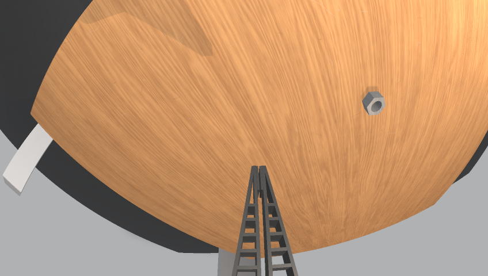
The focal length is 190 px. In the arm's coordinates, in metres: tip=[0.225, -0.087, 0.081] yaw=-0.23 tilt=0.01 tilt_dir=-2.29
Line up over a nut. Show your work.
Nut: at (376, 106)
Where the gripper would land: (253, 95)
Gap right in the picture ≈ 0.155 m
Gap up in the picture ≈ -0.001 m
Picture right, in the arm's axes = (cos(yaw), sin(yaw)) = (cos(-0.23), sin(-0.23)) = (0.974, -0.228)
Picture up, in the arm's axes = (-sin(yaw), cos(yaw)) = (0.228, 0.974)
Move = gap right × picture right + gap up × picture up = 0.155 × (0.974, -0.228) + (-0.001) × (0.228, 0.974) = (0.151, -0.036) m
Target = tip + move = (0.225, -0.087) + (0.151, -0.036) = (0.376, -0.123) m
Distance to move = √(0.151² + (-0.036)²) = 0.155 m
Already lined up (within 0.02 m)? 0.155 ≥ 0.02, so no
